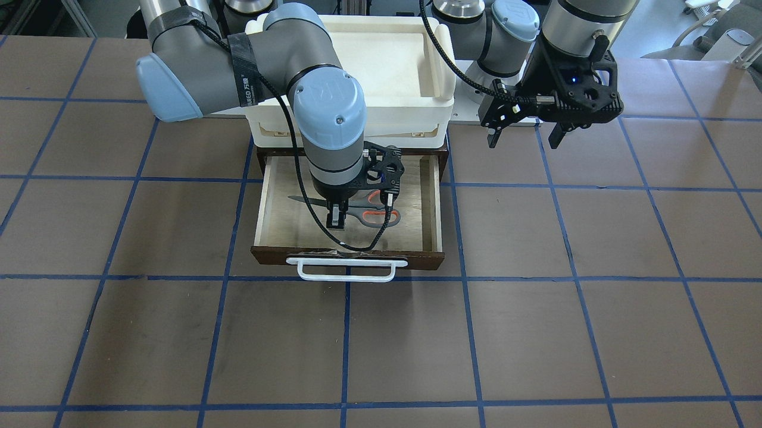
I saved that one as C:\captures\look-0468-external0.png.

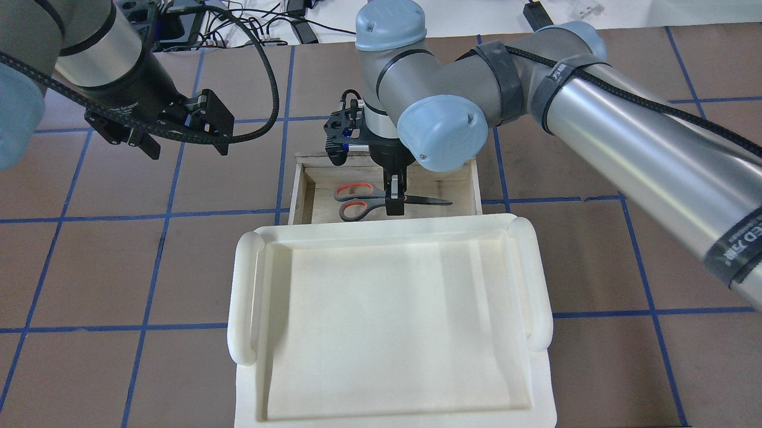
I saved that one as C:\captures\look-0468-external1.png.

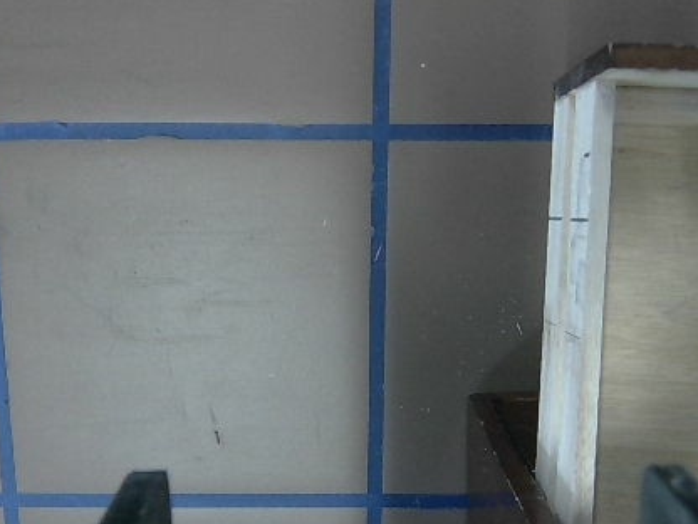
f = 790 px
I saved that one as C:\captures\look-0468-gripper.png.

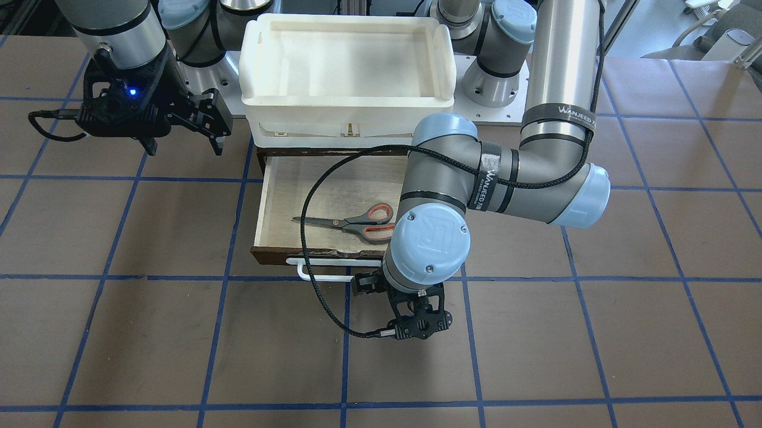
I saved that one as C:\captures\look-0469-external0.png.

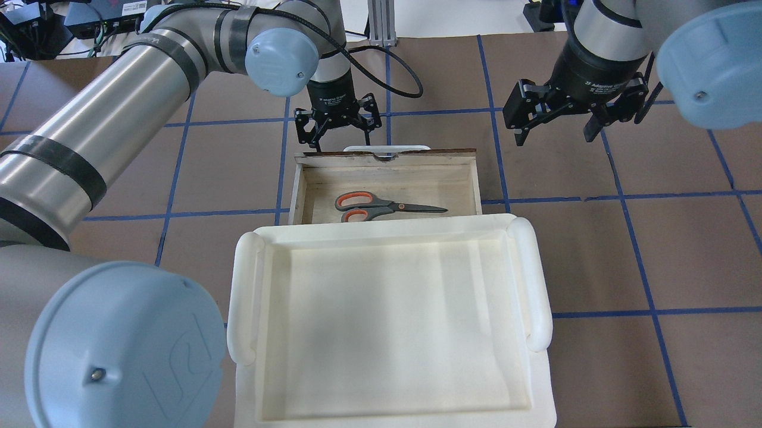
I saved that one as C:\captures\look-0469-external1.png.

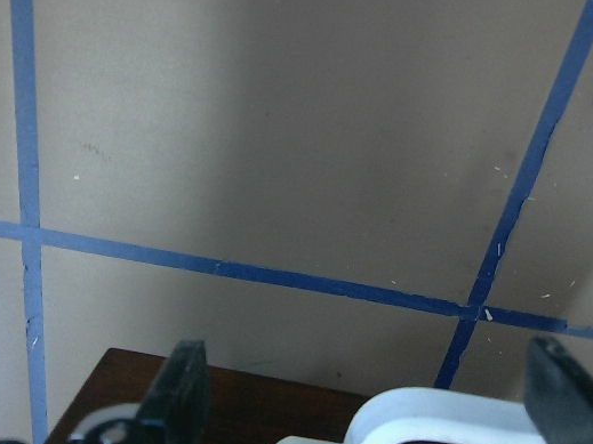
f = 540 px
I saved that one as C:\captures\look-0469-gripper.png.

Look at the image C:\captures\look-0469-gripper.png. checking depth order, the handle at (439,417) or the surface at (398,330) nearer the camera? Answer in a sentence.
From the camera's viewpoint, the closer of the handle at (439,417) and the surface at (398,330) is the handle at (439,417).
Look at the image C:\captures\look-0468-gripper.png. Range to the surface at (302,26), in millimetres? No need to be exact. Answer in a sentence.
The surface at (302,26) lies at roughly 464 mm from the camera.
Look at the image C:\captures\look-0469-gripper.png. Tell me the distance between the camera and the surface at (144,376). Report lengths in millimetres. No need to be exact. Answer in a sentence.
The estimated depth of the surface at (144,376) from the camera is 183 mm.
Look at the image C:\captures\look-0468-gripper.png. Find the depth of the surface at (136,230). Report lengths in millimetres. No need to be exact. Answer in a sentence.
Measured from the camera, the surface at (136,230) is 483 mm away.
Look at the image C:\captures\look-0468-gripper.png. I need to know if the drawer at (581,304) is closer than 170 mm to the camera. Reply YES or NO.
NO
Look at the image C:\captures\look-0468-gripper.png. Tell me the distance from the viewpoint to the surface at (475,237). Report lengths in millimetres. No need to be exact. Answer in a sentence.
The image puts the surface at (475,237) at a depth of 484 mm.
